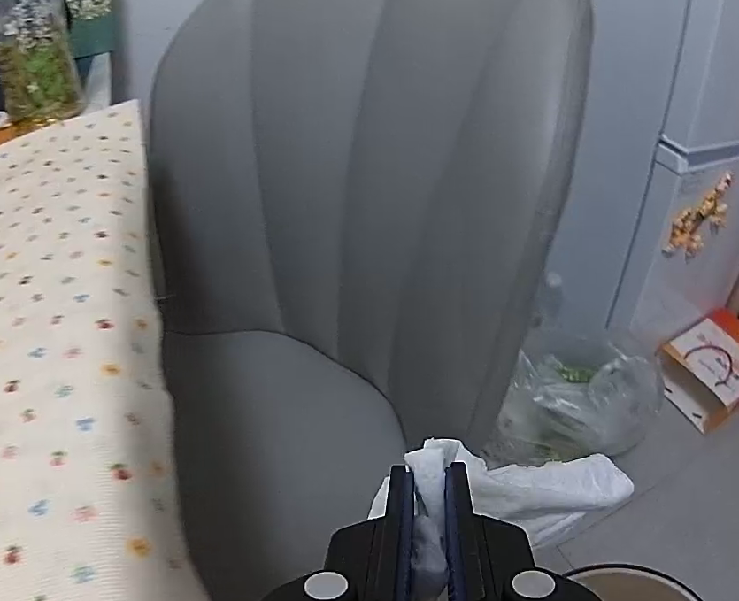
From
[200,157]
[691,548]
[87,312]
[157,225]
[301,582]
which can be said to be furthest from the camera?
[691,548]

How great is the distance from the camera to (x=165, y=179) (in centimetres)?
57.8

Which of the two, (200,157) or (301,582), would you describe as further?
(200,157)

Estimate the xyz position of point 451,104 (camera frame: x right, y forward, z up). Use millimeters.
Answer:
(61, 401, 153)

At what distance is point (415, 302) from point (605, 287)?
65.4 centimetres

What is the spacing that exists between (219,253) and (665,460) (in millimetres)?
926

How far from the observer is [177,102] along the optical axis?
1.770ft

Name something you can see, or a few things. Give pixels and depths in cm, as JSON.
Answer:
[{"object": "crumpled white tissue", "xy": [557, 486], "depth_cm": 13.9}, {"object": "grey chair", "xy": [371, 176], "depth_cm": 49.2}]

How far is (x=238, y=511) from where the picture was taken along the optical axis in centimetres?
47.7

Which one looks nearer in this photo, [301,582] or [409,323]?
[301,582]

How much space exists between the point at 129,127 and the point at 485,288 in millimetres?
341

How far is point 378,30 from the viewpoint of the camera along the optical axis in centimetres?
46.2

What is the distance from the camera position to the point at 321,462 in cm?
51.9

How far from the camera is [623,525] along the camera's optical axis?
86.2cm

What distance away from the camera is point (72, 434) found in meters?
0.19

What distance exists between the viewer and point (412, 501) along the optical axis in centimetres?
10.6

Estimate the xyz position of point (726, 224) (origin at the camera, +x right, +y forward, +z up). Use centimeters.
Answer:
(70.4, 91.3, 16.7)

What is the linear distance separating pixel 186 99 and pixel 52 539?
0.49 meters
